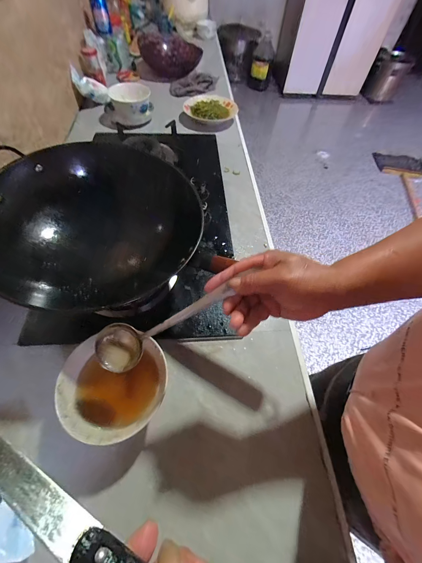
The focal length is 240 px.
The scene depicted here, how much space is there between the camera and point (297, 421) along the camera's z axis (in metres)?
0.394

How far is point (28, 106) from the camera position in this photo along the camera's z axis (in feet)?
1.946

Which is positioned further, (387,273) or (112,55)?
(112,55)

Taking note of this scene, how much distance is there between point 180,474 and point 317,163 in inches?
92.94

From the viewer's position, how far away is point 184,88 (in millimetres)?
1004

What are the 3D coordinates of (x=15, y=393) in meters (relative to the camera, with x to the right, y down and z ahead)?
(-0.320, 0.184, 0.392)

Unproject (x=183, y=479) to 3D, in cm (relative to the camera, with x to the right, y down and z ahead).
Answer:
(-4.0, 28.8, 34.8)

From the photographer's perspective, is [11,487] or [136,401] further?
[136,401]

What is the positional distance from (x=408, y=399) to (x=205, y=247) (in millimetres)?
431

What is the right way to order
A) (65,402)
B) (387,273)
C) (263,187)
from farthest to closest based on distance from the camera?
(263,187) > (65,402) > (387,273)

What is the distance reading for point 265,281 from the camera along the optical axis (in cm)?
23.1

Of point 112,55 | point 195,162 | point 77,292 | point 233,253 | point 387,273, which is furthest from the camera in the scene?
point 112,55

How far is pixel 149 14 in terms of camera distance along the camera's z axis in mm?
1834

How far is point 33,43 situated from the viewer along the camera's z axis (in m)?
0.640

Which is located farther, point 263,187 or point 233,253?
point 263,187

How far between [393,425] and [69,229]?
546mm

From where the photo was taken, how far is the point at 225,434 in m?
0.378

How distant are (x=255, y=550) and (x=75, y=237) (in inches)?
21.82

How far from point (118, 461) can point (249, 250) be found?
0.470m

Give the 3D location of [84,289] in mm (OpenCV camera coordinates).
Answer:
(-230, 15, 433)

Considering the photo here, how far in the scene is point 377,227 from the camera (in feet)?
5.675

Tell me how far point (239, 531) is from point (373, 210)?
6.900 ft

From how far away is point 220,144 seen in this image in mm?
811
